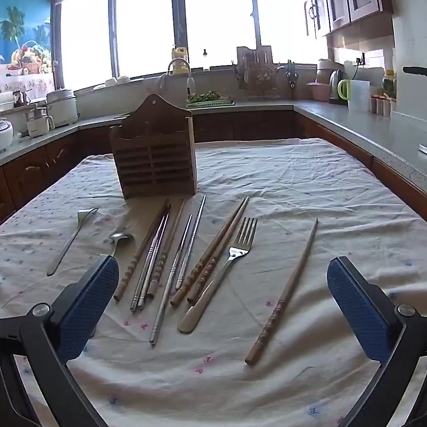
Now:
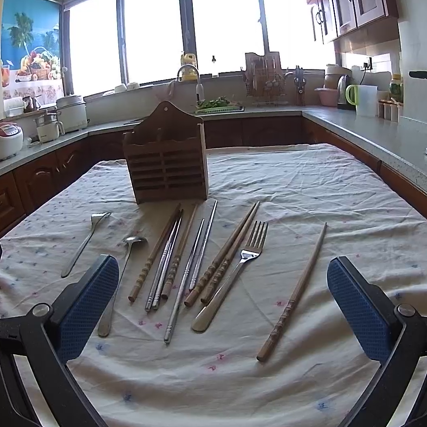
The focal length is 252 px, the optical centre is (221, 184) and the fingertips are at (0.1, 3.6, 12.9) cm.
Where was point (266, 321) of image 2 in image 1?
[255, 322]
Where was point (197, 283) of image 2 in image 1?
[184, 281]
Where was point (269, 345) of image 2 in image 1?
[258, 347]
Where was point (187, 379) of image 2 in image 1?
[174, 383]
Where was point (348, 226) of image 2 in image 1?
[340, 222]
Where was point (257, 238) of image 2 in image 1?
[246, 235]
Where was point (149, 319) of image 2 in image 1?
[135, 319]
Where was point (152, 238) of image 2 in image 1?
[138, 234]
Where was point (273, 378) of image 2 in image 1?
[263, 382]
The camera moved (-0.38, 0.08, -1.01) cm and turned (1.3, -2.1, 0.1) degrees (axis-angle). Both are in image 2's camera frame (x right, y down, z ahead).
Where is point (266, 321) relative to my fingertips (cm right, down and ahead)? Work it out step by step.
In image 1: (255, 322)
Lens distortion: too large to triangulate
Estimated depth ~ 20.0 cm
Right of the camera ~ 4.0 cm
Down from the camera ~ 12.4 cm
From the fingertips = (right, down, depth) - fingertips = (4.0, 12.4, 20.0) - (0.1, 3.6, 12.9) = (3.9, 8.8, 7.1) cm
Between the fingers? no
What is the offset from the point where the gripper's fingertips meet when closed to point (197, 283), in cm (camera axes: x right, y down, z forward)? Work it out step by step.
In image 1: (184, 281)
Lens distortion: small
With the camera's turn undone = (184, 281) rotated by (-1.3, 2.1, -0.1) degrees = (193, 287)
Parallax in x = 193 - 197 = -4 px, too small to triangulate
Estimated depth ~ 26.0 cm
Right of the camera ~ -2.6 cm
Down from the camera ~ 10.8 cm
From the fingertips = (right, down, depth) - fingertips = (-2.6, 10.8, 26.0) - (0.1, 3.6, 12.9) = (-2.7, 7.2, 13.1) cm
Between the fingers? no
